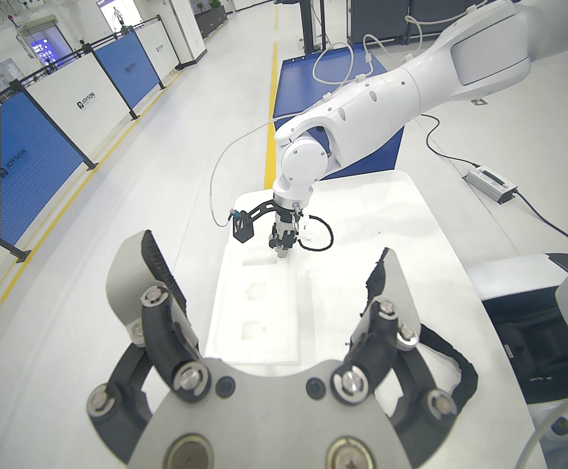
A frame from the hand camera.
[request] How far back from the lens is the point at (161, 411)? Report lengths in feet.
[reply] 0.2 ft.
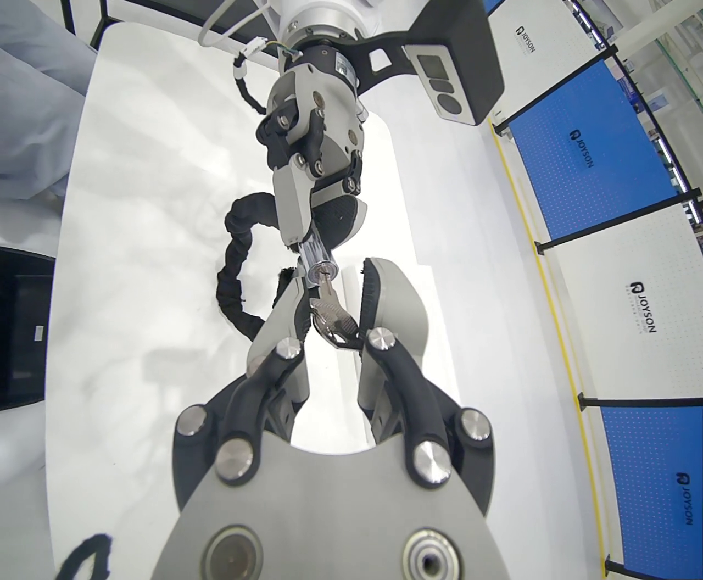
[request] How far back from the lens is the point at (107, 90)? Report lengths in feet.
[reply] 1.2 ft.
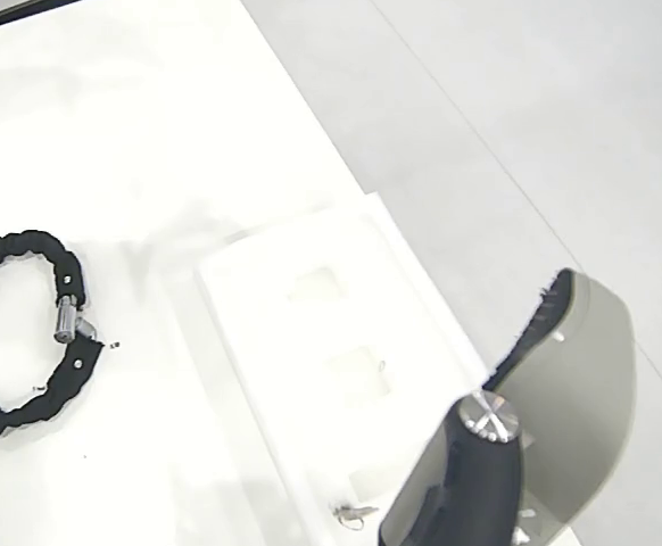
[request] How far back from the lens is the point at (259, 403)? Report lengths in feet.
[reply] 1.5 ft.
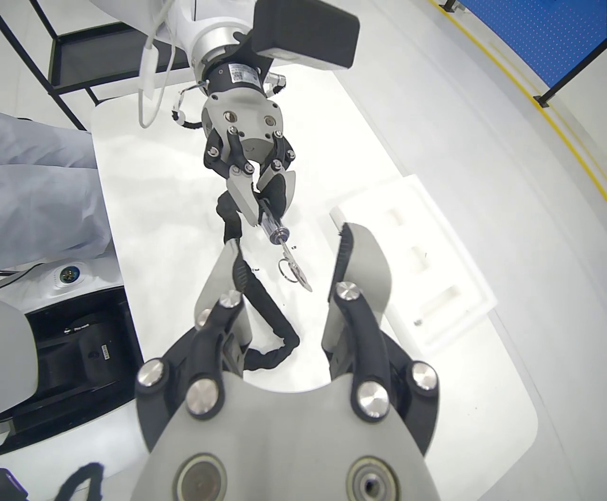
[request] How far back from the lens is the point at (248, 38)? Report lengths in feet.
[reply] 0.6 ft.
